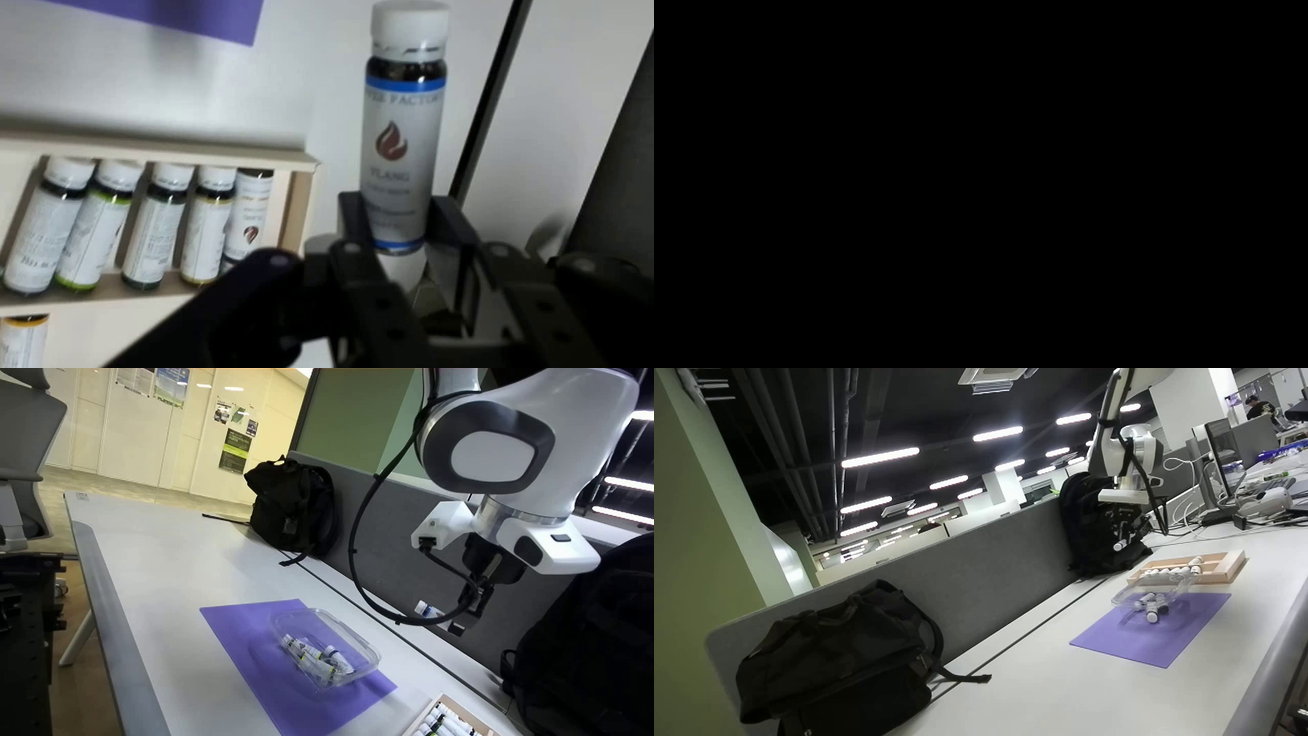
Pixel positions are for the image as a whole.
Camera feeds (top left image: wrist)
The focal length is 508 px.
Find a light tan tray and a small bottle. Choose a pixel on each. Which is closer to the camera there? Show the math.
Light tan tray: pixel (276, 158), depth: about 30.9 cm
Small bottle: pixel (405, 128), depth: about 14.7 cm
Comparison: 14.7 < 30.9
Answer: small bottle
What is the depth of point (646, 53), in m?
0.456
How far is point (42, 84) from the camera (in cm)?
26.3
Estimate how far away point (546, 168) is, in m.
0.449
